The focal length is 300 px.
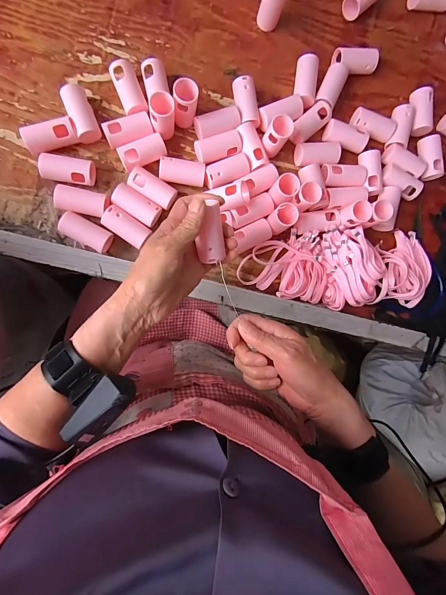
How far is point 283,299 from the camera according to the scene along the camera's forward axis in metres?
0.43

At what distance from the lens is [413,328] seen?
474mm

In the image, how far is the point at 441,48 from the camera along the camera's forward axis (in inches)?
19.42

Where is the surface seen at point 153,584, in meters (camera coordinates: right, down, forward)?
(-0.035, 0.146, 0.150)

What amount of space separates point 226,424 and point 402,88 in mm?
585

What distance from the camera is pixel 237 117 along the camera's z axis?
40.9 centimetres

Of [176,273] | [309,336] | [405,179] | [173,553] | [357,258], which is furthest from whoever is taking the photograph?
[309,336]

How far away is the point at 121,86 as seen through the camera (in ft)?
1.28

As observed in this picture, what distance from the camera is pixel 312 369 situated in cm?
29.0

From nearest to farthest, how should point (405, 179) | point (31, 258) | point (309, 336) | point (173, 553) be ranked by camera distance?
point (173, 553)
point (31, 258)
point (405, 179)
point (309, 336)

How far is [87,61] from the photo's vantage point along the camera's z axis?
1.334ft

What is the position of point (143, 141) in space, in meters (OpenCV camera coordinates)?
(-0.105, -0.205, 0.388)

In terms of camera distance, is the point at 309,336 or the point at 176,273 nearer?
the point at 176,273

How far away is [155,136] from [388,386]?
0.82 meters

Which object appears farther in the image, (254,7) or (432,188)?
(432,188)

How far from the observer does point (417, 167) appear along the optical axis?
17.99 inches

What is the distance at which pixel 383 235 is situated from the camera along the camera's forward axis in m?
0.47

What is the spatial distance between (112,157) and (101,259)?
0.14 m

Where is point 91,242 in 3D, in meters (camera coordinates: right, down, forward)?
(-0.178, -0.075, 0.399)

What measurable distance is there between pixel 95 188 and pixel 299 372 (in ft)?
1.17

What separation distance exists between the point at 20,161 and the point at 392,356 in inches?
37.16

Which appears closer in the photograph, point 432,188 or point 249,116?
point 249,116

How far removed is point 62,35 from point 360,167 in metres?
0.45
